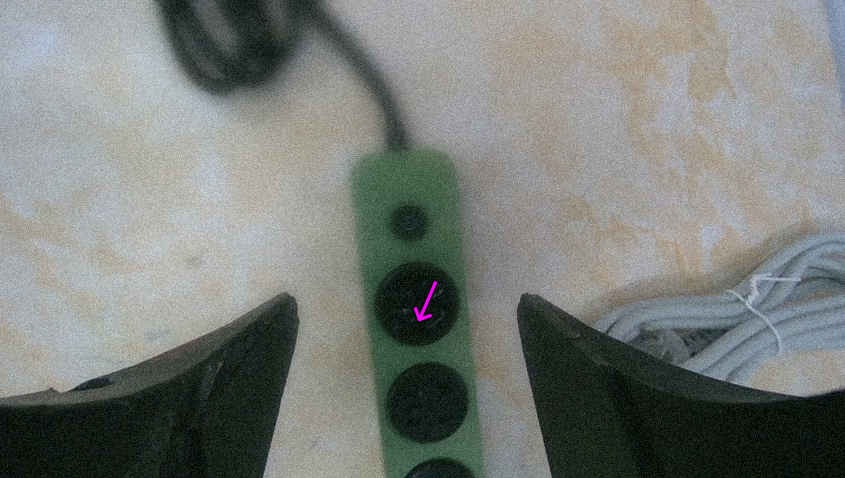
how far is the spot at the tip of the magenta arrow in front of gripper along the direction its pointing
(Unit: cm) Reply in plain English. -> 1.4 cm ahead.
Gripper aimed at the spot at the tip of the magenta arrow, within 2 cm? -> no
